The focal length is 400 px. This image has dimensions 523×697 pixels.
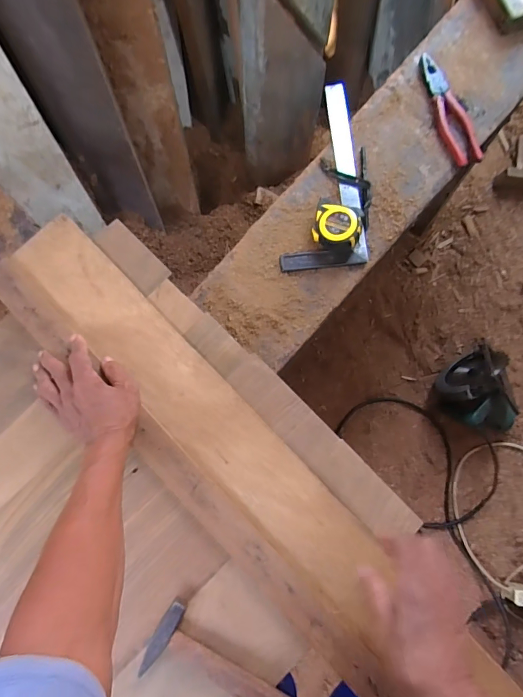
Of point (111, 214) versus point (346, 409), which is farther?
point (346, 409)

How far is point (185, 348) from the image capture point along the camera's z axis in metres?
0.551

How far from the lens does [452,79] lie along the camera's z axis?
668mm

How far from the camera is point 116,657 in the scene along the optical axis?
0.499m

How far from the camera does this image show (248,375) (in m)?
0.547

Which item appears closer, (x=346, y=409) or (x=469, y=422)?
(x=469, y=422)

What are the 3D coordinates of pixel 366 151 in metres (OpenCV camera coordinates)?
(0.165, -0.310, 0.634)

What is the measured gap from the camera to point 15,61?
637 mm

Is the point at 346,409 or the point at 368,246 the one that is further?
the point at 346,409

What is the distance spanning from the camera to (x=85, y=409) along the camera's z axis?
0.478 m

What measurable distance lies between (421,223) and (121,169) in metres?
0.832

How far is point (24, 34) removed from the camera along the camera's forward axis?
61.1cm

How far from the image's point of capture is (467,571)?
1.141 metres

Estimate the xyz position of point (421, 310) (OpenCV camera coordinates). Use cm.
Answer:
(48.7, -11.5, 122.6)

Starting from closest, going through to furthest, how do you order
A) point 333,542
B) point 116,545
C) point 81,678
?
point 81,678
point 116,545
point 333,542

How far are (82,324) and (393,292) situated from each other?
94.6 centimetres

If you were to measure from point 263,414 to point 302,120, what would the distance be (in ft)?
2.765

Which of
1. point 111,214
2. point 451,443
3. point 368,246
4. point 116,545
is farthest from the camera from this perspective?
point 451,443

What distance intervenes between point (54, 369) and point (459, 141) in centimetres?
68.5

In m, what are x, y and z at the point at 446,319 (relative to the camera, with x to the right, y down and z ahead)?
(0.557, -0.088, 1.218)

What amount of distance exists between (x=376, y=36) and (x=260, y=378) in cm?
107.2

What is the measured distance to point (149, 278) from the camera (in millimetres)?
567

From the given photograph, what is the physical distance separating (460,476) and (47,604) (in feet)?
3.709
